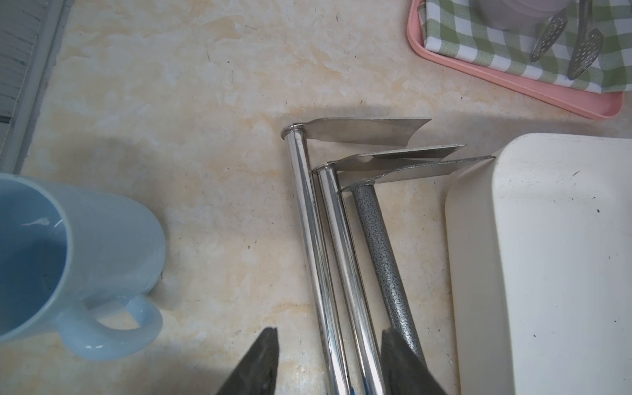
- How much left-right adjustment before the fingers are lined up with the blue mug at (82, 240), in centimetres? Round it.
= 14 to the left
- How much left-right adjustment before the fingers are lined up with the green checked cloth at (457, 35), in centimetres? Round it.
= 17 to the right
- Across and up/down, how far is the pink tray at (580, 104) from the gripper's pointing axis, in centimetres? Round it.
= 34 to the right and 7 up
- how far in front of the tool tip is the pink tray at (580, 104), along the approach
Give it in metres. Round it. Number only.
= 0.25
